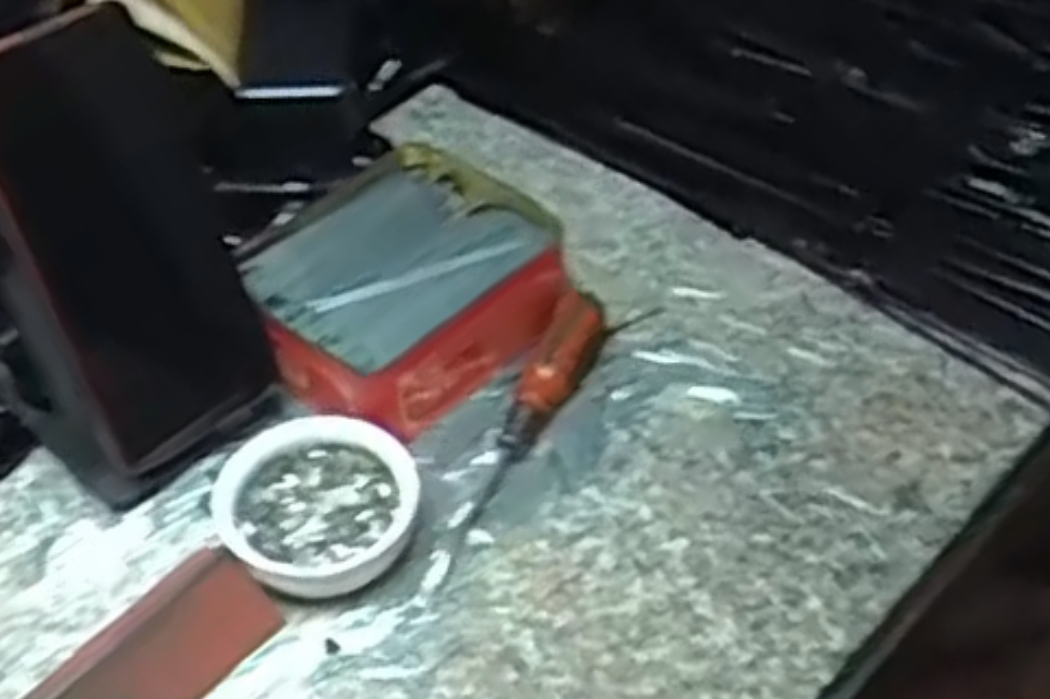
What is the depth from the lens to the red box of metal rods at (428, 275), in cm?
59.3
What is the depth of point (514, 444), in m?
0.53
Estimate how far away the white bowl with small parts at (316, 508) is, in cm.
52.5
